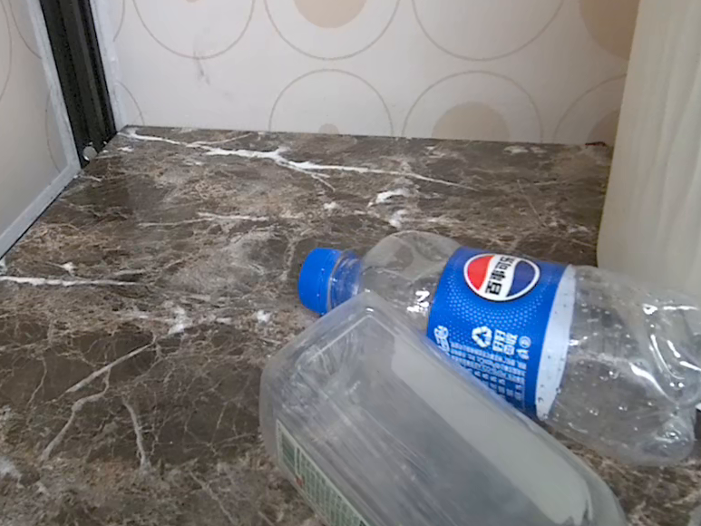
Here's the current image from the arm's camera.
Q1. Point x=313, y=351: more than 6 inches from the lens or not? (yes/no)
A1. yes

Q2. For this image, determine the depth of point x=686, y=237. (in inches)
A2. ~10.4 inches

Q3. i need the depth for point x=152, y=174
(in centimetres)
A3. ~42.2 centimetres

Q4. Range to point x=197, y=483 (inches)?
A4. ~9.4 inches

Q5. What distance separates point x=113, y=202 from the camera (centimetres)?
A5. ~39.3 centimetres

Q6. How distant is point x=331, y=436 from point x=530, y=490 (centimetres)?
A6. ~5.5 centimetres

